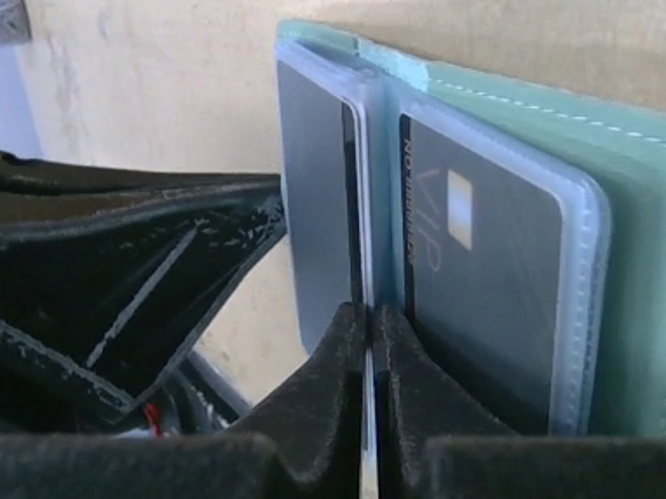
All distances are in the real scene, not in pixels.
Euclidean the point at <537, 28>–the point at <6, 307> = 5.4 inches.
the point at <537, 28> z distance from camera = 4.8 inches.
the point at <6, 307> distance to camera = 6.7 inches.
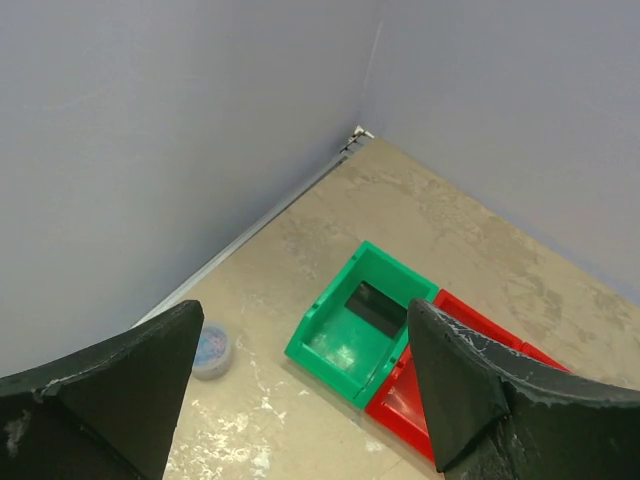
Euclidean the point at <49, 315>–the point at <141, 108> = 9.5 inches.
the point at <209, 144> z distance from camera = 17.9 inches.
the point at <144, 378> distance to camera = 3.9 inches.
